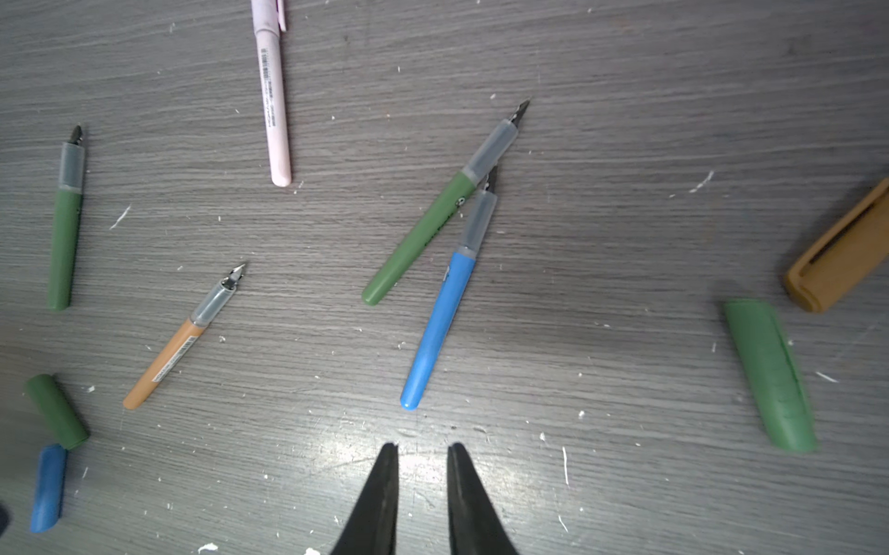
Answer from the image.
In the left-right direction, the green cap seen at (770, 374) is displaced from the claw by 5.3 inches right.
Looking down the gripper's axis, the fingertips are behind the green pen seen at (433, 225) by 3.6 inches.
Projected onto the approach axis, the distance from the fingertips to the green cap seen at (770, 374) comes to 1.3 inches.
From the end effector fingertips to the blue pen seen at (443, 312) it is 2.8 inches.
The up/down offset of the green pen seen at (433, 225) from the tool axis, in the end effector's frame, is 1.6 inches up.
